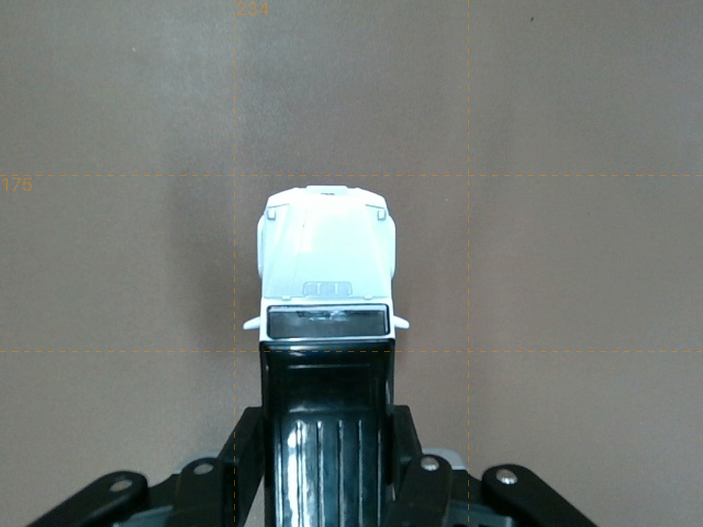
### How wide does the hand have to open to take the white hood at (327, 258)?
Somewhere near 5.0cm.

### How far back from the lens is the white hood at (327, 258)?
14.9cm from the camera.

